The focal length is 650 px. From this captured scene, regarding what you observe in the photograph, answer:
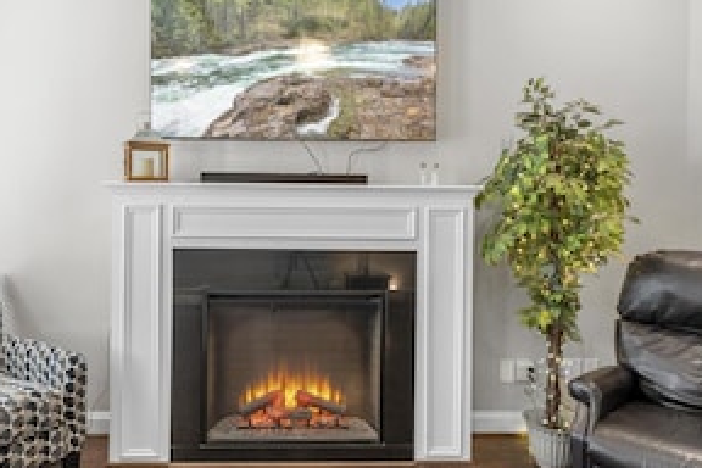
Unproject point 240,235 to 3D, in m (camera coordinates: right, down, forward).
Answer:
(-0.55, 0.00, 3.13)

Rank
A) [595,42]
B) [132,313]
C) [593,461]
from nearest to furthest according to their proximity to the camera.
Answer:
[593,461]
[132,313]
[595,42]

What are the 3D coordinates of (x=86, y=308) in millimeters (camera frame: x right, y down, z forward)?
(-1417, 391, 3375)

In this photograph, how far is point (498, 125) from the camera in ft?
11.8

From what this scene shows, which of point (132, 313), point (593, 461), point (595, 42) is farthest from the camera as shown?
point (595, 42)

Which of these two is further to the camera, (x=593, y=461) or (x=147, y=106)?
(x=147, y=106)

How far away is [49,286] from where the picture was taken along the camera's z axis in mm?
3345

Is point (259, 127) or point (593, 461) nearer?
point (593, 461)

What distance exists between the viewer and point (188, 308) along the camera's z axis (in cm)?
311

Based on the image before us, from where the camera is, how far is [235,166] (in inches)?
135

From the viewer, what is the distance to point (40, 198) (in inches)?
131

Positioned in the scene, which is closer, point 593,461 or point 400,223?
point 593,461

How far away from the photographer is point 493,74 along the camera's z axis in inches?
141

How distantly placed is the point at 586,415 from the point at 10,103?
3.11 meters

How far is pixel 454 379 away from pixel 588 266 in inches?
32.8

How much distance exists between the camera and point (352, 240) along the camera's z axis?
3.19m

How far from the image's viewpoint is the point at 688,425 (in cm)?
254

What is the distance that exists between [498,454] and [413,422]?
528 mm

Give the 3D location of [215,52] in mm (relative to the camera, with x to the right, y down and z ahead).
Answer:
(-719, -955, 3321)

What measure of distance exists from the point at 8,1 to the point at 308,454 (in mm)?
2790

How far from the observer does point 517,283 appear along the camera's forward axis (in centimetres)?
359

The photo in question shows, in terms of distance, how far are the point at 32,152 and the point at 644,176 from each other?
3323 mm

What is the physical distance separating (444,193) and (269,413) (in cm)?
142
